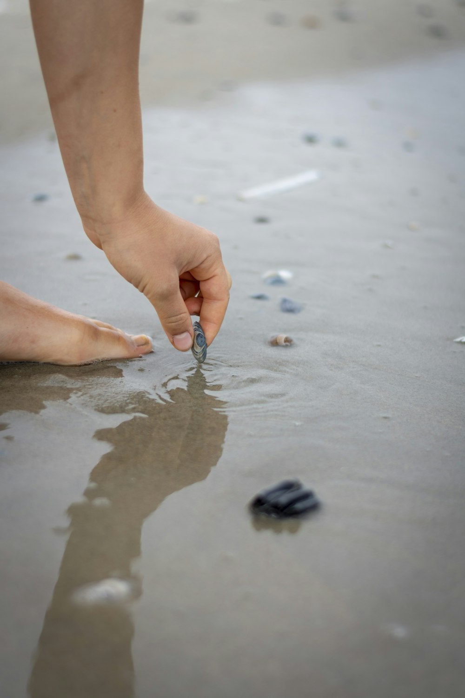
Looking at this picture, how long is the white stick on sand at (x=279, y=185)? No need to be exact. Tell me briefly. Best guess, 0.13 meters.
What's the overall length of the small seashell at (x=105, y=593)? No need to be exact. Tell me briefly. 0.04 meters end to end.
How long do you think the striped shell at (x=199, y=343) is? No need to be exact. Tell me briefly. I make the striped shell at (x=199, y=343) about 0.03 meters.
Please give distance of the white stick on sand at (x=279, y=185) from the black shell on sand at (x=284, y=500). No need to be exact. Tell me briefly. ~0.83 meters
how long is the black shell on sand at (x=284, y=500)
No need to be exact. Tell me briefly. I'd say 0.05 meters.
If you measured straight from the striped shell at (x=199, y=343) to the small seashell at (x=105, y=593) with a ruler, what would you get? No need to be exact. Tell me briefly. That's roughly 0.27 meters.
